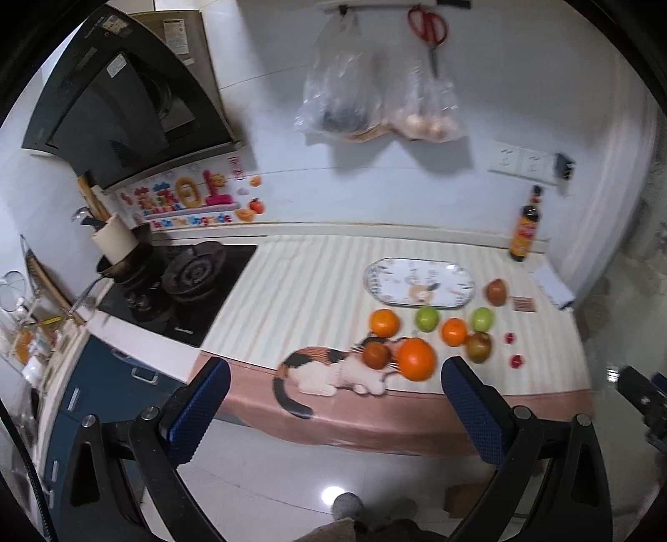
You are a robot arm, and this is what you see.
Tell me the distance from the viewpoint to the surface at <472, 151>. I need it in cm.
Approximately 51.2 cm.
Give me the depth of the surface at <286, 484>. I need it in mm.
I'd estimate 886 mm.
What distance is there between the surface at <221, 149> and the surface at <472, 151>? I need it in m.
Estimated: 0.646 m.
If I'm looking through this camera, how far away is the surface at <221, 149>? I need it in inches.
About 21.9 in from the camera.
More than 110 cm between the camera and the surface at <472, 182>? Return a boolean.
False
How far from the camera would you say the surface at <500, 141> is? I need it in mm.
It's about 464 mm away.
